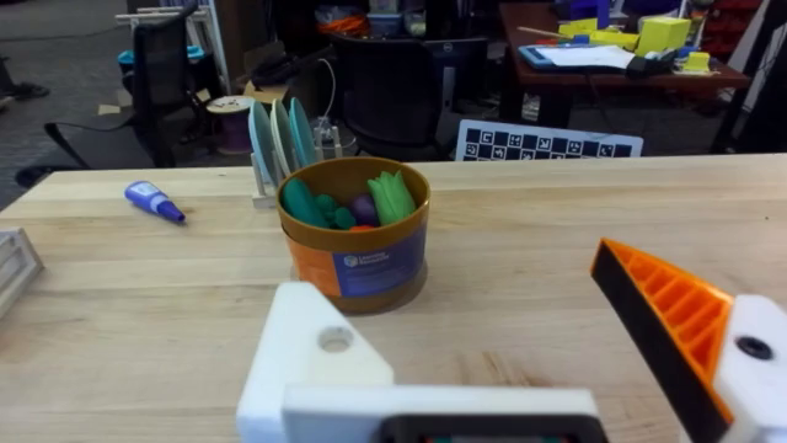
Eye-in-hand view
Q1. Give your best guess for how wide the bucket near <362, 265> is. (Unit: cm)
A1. Probably around 12.2 centimeters.

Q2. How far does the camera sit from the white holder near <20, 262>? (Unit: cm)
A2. Its depth is about 45.2 centimeters.

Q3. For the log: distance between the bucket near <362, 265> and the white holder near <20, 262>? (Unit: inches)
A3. Roughly 14.1 inches.

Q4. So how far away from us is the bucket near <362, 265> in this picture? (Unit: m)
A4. 0.374 meters or so.

